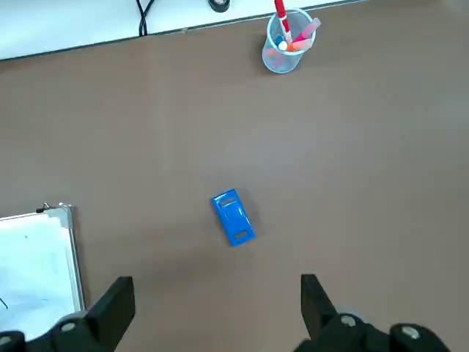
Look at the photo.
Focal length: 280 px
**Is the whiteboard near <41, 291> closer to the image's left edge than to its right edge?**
yes

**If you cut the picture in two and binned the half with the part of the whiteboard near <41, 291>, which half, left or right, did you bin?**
left

